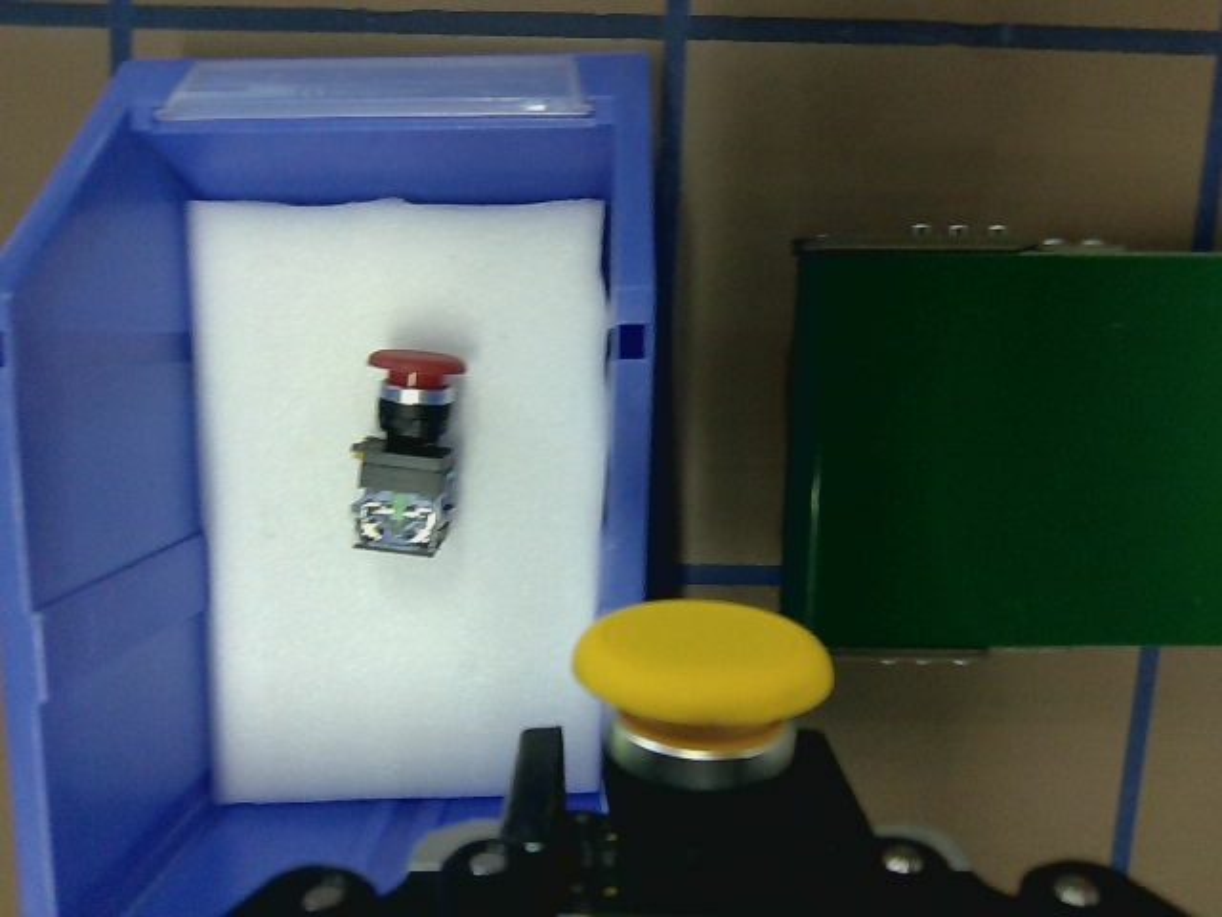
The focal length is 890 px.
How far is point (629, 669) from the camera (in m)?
0.138
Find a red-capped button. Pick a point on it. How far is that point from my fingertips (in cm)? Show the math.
Where the fingertips would meet: pixel (684, 779), depth ≈ 16.0 cm
Red-capped button: pixel (409, 367), depth ≈ 33.6 cm
Forward = object depth - fingertip depth = 33.6 - 16.0 = 17.6 cm
Right of the fingertips ≈ -9.1 cm
Down from the fingertips ≈ -9.3 cm
Distance = √(forward² + right² + down²) = √(17.6² + (-9.1)² + (-9.3)²) = 21.9 cm
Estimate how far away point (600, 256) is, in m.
0.361
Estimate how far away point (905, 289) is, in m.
0.327
